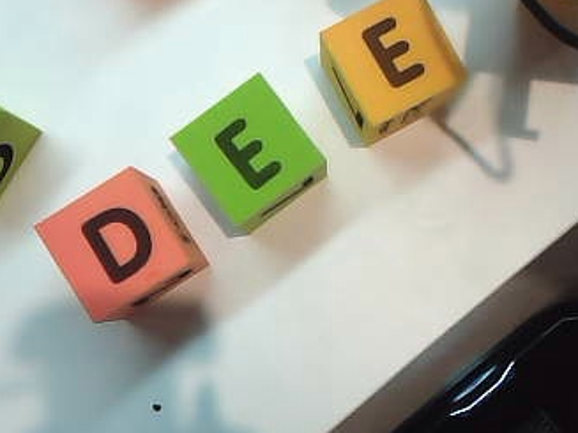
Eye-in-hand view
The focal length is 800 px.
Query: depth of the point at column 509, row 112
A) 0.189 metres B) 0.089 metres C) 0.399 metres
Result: C
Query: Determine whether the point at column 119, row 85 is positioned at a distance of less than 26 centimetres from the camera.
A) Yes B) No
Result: B
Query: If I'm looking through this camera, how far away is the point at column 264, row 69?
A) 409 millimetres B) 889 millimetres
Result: A
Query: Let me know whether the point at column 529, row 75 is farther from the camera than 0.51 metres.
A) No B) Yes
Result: A
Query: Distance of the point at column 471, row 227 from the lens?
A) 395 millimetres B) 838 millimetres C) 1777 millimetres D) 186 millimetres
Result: A
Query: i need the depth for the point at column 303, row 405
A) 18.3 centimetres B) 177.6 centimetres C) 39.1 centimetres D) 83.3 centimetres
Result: C
